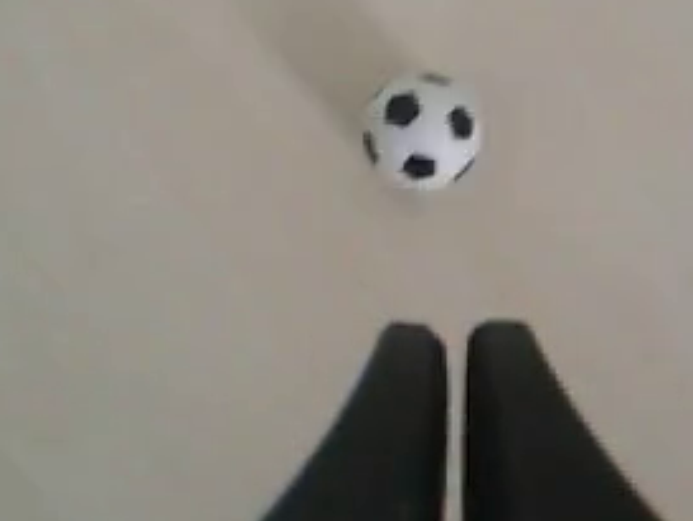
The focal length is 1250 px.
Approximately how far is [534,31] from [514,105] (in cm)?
2.8

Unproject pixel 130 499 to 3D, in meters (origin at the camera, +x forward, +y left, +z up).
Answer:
(0.369, 0.059, -0.065)

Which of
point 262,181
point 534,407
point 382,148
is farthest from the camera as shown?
point 262,181

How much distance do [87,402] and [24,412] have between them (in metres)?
0.018

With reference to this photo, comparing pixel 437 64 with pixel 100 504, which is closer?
pixel 100 504

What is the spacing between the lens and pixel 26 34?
419 millimetres

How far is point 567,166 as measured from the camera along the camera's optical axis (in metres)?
0.388

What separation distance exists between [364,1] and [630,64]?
0.300ft

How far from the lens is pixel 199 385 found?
37.7cm

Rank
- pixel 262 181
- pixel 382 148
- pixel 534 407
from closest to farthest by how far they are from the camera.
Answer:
1. pixel 534 407
2. pixel 382 148
3. pixel 262 181

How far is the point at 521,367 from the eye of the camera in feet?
0.353

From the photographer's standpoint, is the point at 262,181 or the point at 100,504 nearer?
the point at 100,504

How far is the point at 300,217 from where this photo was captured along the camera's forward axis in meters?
0.391

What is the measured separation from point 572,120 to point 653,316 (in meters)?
0.067

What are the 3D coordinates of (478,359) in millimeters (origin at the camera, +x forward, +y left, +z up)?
(108, -11, -8)

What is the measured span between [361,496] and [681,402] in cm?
29.2

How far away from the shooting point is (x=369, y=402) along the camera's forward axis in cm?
9.9

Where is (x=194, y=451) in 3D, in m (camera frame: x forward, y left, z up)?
(0.372, 0.042, -0.052)

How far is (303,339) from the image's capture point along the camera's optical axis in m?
0.379

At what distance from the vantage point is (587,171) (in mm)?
387

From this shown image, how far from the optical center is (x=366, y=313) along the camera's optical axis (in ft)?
1.245

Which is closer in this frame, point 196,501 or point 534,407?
point 534,407

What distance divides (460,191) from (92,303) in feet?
0.376
